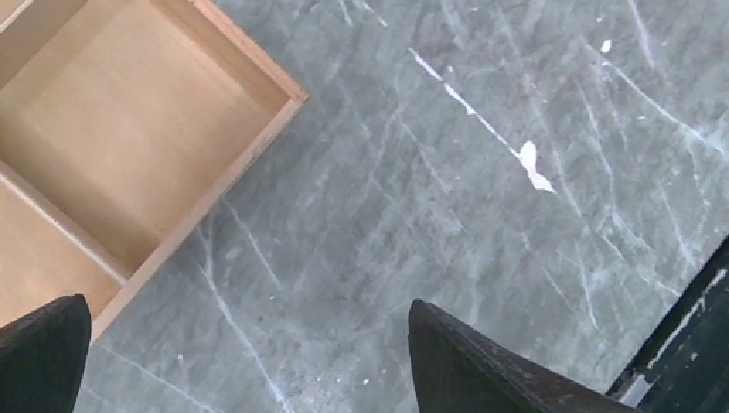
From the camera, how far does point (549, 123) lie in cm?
36.5

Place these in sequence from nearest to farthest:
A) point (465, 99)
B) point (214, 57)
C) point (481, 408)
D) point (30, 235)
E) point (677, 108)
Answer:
1. point (481, 408)
2. point (30, 235)
3. point (214, 57)
4. point (465, 99)
5. point (677, 108)

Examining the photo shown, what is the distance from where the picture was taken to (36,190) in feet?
0.888

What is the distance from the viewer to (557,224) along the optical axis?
14.36 inches

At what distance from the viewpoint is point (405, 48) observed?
0.340 meters

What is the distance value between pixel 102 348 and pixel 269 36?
0.181 metres

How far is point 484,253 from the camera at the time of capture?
35.1cm

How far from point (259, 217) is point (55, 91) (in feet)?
0.385

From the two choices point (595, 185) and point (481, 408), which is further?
point (595, 185)

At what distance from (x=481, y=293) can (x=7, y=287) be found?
24.8cm

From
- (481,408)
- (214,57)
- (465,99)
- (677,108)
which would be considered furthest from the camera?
(677,108)

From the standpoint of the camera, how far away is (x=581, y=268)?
369 millimetres

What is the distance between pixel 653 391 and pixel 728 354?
54 millimetres

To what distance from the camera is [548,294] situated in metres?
0.362

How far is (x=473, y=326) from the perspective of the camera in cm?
34.7

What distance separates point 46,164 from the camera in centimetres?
27.7

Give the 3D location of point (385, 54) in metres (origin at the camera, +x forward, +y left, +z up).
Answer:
(0.336, -0.010, 0.081)

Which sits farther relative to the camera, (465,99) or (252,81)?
(465,99)

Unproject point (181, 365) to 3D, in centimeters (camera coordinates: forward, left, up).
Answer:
(29.7, 9.3, -8.1)

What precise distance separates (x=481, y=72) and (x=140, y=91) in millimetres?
184

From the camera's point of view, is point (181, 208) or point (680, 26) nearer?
point (181, 208)

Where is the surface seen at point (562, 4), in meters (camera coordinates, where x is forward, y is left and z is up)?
(0.370, -0.109, 0.113)

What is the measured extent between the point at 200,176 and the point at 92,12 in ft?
0.312
